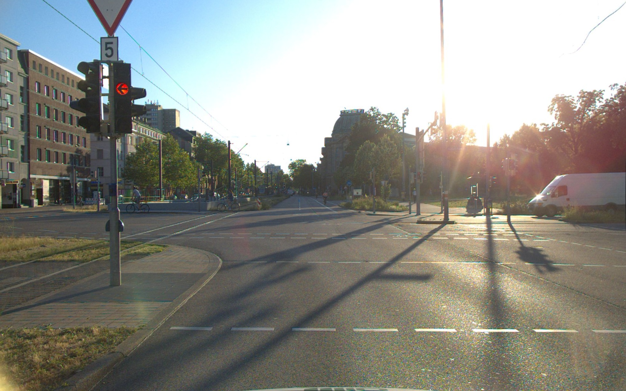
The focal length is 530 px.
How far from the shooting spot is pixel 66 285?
28.3ft

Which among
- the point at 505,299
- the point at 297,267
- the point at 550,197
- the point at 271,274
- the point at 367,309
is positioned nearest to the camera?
the point at 367,309

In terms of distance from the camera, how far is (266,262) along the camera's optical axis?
11.8 metres

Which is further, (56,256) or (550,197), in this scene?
(550,197)

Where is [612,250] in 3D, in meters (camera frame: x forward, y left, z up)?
(15.29, -8.56, -1.60)

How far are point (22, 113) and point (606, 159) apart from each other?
79.7 m

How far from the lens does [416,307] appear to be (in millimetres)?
7148

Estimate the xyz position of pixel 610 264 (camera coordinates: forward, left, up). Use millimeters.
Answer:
(12105, -6716, -1583)

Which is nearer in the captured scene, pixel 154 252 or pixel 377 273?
pixel 377 273

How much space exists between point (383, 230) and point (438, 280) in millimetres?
12225

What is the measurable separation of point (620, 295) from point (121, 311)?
7366 mm

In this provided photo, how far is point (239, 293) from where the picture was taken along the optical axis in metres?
8.04

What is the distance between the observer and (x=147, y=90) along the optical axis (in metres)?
8.80

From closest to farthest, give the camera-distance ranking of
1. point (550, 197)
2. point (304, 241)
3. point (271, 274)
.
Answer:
point (271, 274) < point (304, 241) < point (550, 197)

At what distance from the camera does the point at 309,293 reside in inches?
321

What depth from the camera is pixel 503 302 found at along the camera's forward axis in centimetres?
750

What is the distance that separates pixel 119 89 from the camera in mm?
8343

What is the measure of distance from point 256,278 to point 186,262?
8.97 feet

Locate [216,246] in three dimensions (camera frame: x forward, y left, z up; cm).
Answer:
(1515, 294, -150)

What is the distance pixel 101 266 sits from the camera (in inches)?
442

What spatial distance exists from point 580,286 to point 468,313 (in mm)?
3353

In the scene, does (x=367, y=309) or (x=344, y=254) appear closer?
(x=367, y=309)

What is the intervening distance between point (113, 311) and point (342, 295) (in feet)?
10.6
